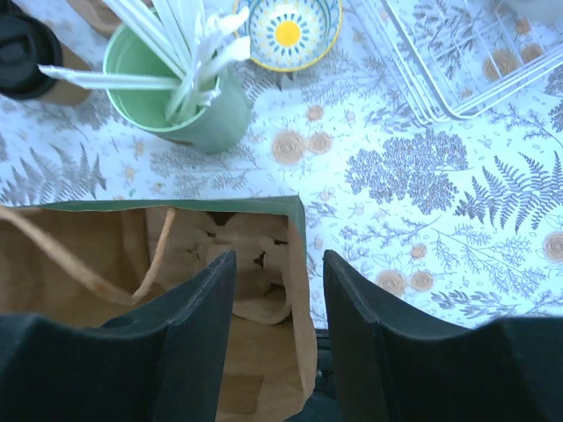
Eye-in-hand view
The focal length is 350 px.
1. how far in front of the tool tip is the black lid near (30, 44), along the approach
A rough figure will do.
Approx. 0.28 metres
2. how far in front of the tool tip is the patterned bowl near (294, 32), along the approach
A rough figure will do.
Approx. 0.37 metres
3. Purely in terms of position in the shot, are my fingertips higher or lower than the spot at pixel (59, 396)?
Higher
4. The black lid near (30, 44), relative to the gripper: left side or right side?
Left
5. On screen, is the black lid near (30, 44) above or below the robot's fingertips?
Above
